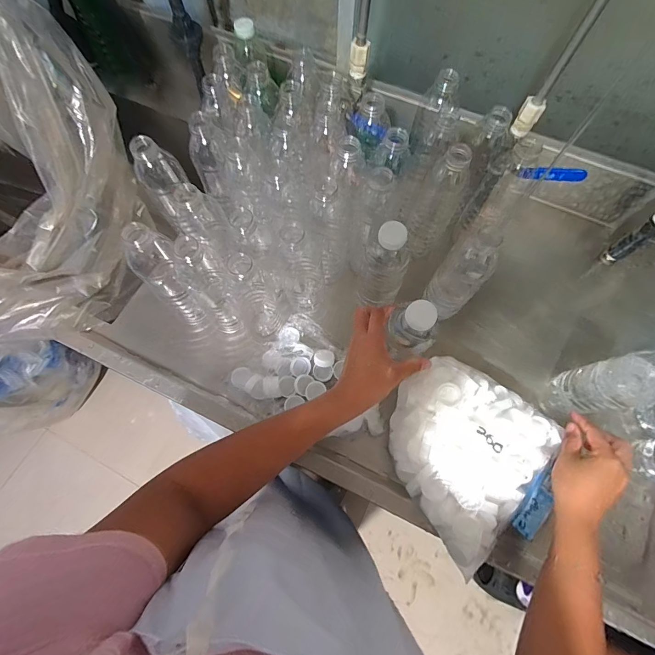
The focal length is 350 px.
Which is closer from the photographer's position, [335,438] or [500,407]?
[500,407]

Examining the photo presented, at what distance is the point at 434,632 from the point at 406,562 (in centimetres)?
21.1

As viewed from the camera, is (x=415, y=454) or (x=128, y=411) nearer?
(x=415, y=454)

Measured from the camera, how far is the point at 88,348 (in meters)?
0.557

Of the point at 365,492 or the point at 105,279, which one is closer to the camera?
the point at 365,492

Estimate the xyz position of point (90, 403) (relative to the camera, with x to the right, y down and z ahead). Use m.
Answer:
(-0.973, 0.314, 1.433)

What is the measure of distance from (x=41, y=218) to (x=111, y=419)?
1286 mm

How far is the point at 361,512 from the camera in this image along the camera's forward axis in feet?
4.120

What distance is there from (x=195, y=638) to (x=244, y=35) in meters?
0.741

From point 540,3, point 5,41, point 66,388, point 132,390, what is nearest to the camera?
point 5,41

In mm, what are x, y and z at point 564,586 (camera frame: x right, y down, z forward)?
(241, 263, 354)

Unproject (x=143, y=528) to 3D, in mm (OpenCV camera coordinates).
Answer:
(-173, 189, 327)

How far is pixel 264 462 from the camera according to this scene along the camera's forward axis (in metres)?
0.392

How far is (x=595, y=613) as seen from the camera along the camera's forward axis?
345 mm

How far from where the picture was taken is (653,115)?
547 millimetres

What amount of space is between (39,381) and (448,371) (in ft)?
3.865

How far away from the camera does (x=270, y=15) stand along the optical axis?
72.8cm

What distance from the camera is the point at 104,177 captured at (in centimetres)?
51.2

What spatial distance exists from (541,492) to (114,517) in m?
0.521

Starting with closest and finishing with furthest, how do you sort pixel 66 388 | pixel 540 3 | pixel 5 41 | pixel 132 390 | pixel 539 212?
pixel 5 41 → pixel 540 3 → pixel 539 212 → pixel 66 388 → pixel 132 390

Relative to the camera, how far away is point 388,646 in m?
0.268

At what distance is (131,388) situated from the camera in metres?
1.526

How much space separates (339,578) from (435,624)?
1.170m
